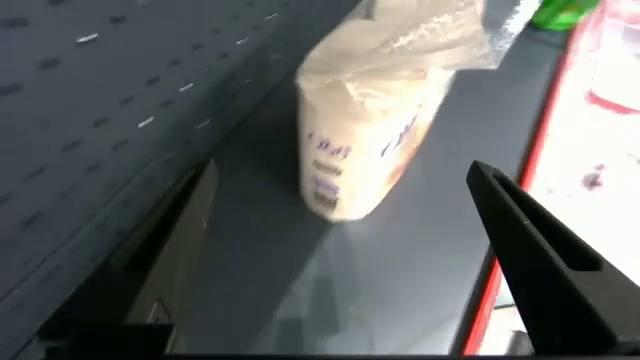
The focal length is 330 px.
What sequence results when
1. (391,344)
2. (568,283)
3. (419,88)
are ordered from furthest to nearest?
(391,344) → (419,88) → (568,283)

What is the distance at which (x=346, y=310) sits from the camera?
10.45 inches

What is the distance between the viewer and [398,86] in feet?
0.60

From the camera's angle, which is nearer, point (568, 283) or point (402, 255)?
point (568, 283)

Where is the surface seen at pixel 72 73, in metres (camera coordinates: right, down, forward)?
(-0.152, -0.067, 0.201)

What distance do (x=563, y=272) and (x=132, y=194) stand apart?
0.30 m

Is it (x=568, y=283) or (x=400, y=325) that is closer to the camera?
(x=568, y=283)

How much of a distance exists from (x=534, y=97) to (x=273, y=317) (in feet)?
1.21

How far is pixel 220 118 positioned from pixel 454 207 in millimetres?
249

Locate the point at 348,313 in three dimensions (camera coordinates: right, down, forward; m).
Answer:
(0.023, 0.105, 0.265)

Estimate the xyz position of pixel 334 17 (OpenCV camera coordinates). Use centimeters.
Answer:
(2.0, -22.4, 44.5)

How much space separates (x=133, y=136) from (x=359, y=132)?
18.3 centimetres

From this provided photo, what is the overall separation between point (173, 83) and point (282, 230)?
0.16m

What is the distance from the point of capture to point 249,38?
323 millimetres

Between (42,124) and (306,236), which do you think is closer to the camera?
(42,124)

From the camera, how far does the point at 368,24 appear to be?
212 millimetres

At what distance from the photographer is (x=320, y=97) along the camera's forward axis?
182 millimetres

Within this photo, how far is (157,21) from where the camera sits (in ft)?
0.76

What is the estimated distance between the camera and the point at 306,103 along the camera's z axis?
0.628ft

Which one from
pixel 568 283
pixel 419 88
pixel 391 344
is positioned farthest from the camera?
pixel 391 344

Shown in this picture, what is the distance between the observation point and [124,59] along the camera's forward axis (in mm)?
225

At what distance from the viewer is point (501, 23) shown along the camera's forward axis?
8.25 inches

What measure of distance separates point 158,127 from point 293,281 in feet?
0.57
